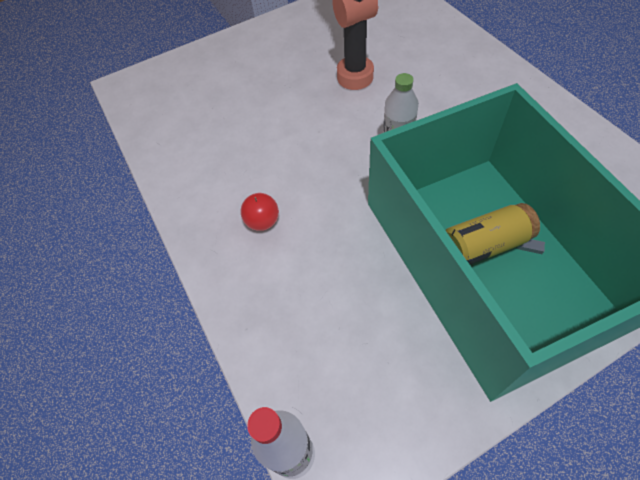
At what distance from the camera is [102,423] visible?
127.3cm

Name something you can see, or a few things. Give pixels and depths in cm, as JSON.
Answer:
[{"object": "bottle", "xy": [280, 442], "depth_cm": 44.5}, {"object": "block", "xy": [533, 246], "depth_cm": 74.1}]

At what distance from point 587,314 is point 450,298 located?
0.773 ft

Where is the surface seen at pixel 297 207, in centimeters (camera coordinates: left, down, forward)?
(4.1, -6.0, 83.1)

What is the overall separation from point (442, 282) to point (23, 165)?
185.1 cm

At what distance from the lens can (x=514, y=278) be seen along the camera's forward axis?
724 mm

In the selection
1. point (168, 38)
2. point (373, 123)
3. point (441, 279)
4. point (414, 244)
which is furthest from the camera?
point (168, 38)

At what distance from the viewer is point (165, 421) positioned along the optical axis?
1.264m

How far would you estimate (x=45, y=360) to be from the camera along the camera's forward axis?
1.383 meters

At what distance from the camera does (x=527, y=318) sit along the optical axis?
68.8cm

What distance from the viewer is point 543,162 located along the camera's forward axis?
0.714 m

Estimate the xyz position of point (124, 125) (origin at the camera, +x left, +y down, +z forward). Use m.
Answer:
(0.423, -0.247, 0.977)

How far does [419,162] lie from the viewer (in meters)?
0.762

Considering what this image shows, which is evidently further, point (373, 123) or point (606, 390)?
point (606, 390)

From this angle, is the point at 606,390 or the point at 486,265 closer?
the point at 486,265

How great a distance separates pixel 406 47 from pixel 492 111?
0.405 meters

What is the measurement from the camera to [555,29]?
80.48 inches

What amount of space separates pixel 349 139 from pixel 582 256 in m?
0.466
